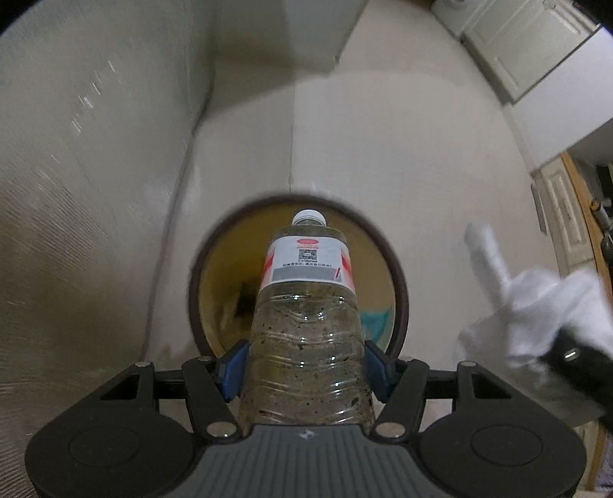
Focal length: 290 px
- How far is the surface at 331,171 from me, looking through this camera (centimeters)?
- Maybe 64.6 cm.
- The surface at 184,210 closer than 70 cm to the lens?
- yes
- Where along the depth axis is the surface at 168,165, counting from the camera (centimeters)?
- Close to 43.0 cm.
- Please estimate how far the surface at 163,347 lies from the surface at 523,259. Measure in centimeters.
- 112.1 cm
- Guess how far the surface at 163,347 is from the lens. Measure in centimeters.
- That's 46.0 cm.
